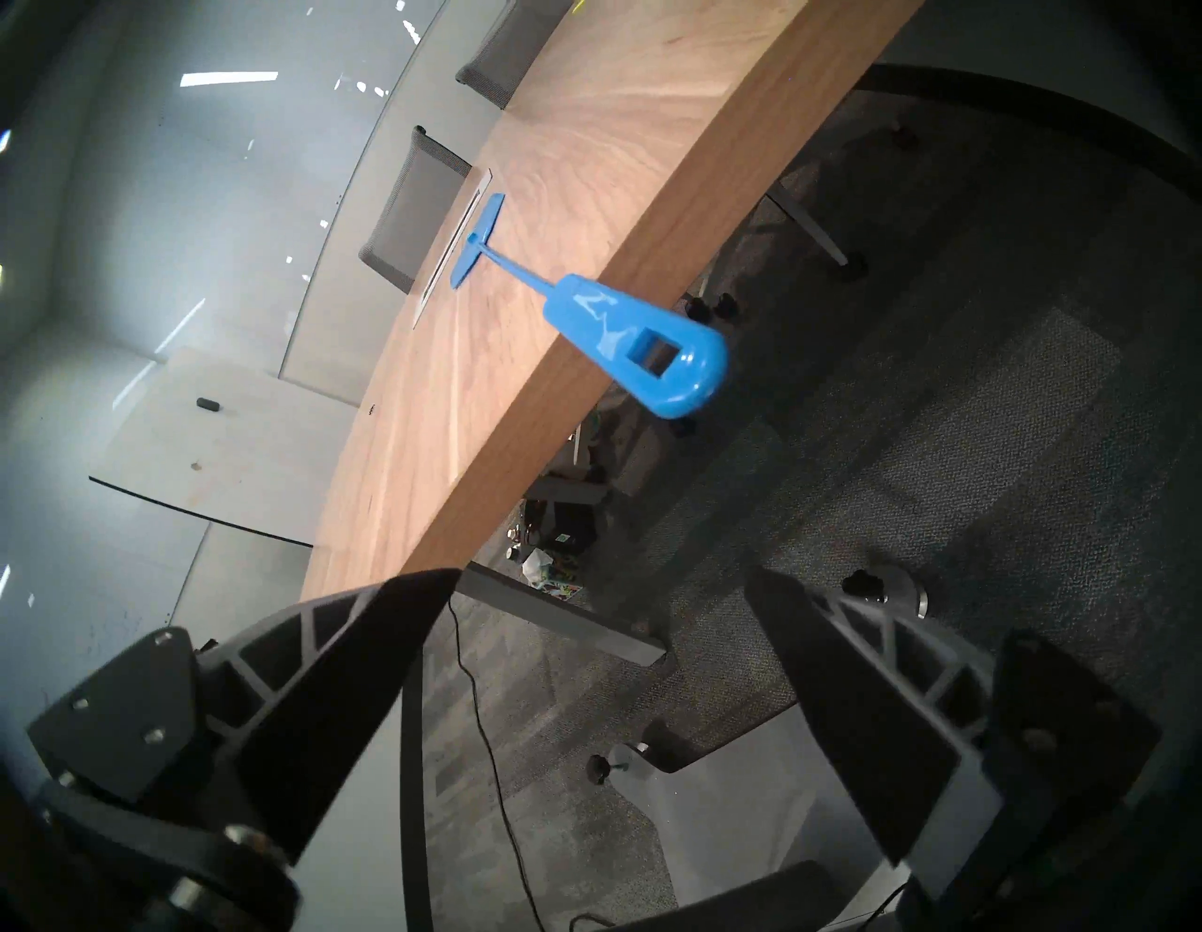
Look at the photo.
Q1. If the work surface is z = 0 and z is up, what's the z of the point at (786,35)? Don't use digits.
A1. Zero inches

